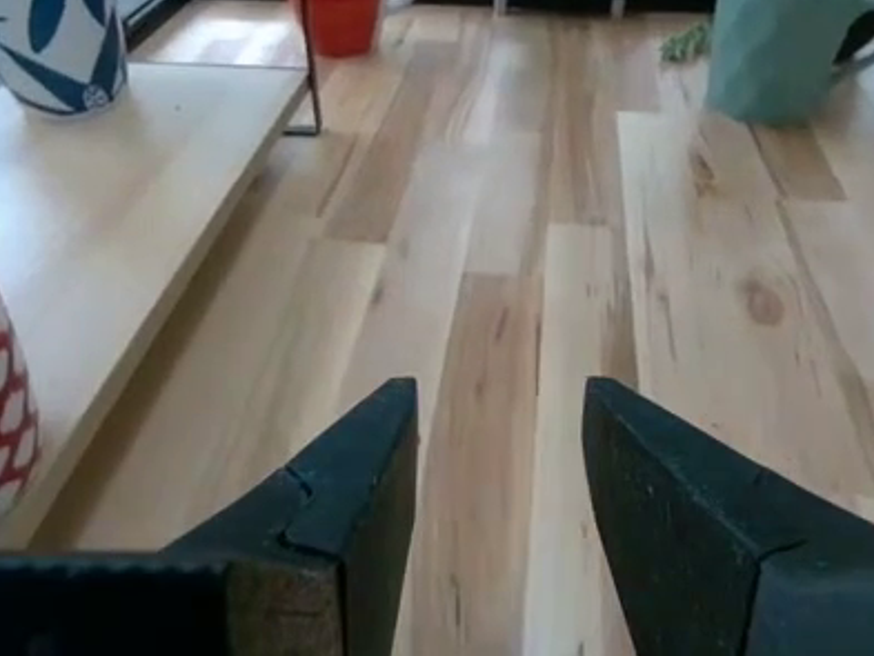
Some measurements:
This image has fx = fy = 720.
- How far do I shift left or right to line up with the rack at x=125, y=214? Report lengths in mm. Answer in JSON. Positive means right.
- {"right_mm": -167}
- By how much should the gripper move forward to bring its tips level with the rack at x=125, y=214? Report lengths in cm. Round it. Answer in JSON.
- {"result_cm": 24}
